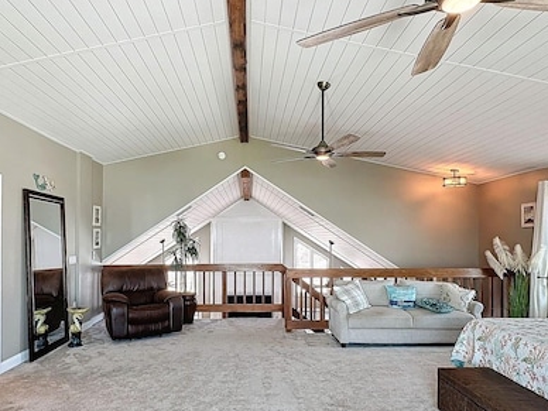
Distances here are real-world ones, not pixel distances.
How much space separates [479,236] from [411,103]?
11.9 ft

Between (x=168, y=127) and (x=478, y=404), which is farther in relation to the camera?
(x=168, y=127)

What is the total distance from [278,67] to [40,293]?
3529mm

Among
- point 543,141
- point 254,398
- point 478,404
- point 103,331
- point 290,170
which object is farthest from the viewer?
point 290,170

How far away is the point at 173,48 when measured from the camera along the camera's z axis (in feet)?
12.4

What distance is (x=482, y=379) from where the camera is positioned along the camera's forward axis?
2.96m

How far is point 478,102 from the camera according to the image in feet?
14.2

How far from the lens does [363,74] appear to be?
4.19 meters

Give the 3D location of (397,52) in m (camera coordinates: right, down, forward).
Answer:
(0.99, -1.23, 3.65)

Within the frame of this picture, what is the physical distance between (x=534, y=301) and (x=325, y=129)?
342cm

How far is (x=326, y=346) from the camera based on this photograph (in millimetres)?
5196

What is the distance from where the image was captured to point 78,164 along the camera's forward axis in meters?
5.91

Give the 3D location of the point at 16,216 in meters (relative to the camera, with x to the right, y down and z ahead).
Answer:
(-2.65, 0.12, 4.28)

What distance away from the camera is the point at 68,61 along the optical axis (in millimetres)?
3506

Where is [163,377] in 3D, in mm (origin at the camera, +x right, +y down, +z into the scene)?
(-1050, 1623, 3934)

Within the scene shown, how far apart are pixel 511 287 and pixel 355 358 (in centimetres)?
272

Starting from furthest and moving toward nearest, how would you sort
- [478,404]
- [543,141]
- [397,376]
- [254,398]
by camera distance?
[543,141] > [397,376] > [254,398] > [478,404]

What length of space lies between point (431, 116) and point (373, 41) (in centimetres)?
171

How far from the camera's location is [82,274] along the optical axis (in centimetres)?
598

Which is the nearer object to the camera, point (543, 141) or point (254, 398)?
point (254, 398)

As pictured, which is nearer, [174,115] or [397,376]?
[397,376]

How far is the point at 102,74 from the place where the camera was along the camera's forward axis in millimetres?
3887

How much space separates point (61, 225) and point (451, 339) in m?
4.96
